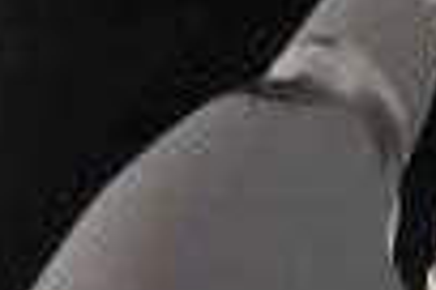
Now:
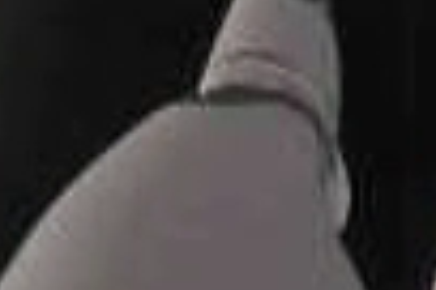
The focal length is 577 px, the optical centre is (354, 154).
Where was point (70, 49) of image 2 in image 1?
[23, 39]
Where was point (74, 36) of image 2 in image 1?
[26, 25]
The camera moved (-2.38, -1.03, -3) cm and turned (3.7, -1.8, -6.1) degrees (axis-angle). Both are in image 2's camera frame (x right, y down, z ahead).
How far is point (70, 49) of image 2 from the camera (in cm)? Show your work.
In image 1: (23, 39)
Lens distortion: too large to triangulate
Depth by eye ≈ 104.7 cm
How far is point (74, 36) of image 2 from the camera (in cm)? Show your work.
In image 1: (26, 25)
Lens distortion: too large to triangulate
Depth by eye ≈ 105.2 cm
